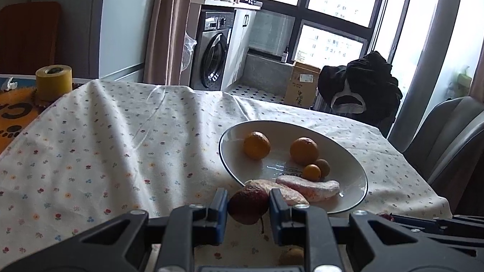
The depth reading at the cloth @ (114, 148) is 33 cm.
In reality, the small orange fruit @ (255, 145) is 4 cm wide.
